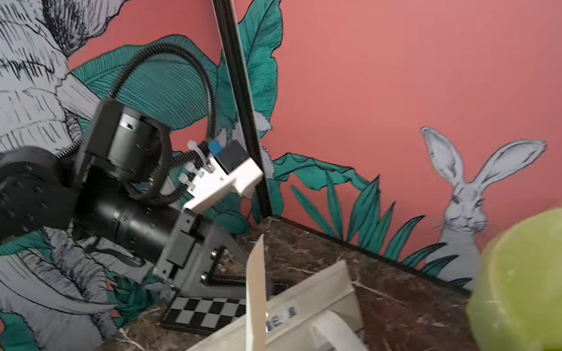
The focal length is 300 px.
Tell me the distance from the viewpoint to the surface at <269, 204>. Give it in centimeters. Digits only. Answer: 96.3
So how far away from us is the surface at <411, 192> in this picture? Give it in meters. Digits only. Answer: 0.649
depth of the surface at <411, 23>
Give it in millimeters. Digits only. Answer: 544
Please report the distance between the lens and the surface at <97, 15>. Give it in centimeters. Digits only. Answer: 56.1
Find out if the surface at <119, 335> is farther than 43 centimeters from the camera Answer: Yes.
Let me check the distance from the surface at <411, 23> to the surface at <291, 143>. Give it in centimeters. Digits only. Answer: 35.6
